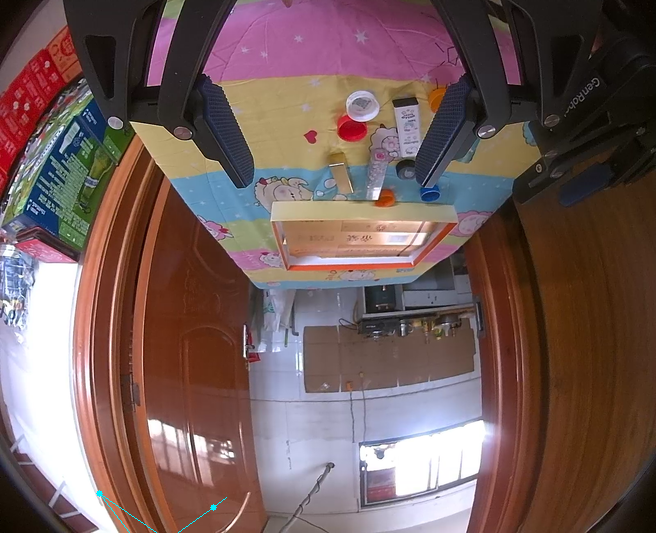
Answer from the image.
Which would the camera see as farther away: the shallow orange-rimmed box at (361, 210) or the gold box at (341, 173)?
The shallow orange-rimmed box is farther.
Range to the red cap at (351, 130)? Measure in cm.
Somewhere near 24.2 cm.
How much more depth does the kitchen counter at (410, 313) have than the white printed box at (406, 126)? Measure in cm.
The kitchen counter at (410, 313) is 168.0 cm farther back.
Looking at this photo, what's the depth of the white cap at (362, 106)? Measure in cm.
Roughly 21.3 cm.
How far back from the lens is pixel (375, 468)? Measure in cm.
Approximately 189.4 cm.
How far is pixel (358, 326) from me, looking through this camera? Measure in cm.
207.9 cm from the camera.
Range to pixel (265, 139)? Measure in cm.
It's roughly 25.3 cm from the lens.
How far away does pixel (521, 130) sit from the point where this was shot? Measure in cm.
Somewhere near 22.0 cm.
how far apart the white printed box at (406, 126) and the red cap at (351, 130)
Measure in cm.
Around 5.7 cm, point to point.
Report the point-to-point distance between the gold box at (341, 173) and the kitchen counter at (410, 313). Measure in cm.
It's about 182.4 cm.
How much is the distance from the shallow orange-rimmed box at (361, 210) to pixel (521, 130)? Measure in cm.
~25.9 cm
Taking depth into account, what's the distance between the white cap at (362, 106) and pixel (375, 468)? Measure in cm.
Roughly 295.4 cm in a straight line.
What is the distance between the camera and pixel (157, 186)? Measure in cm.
Close to 63.2 cm.
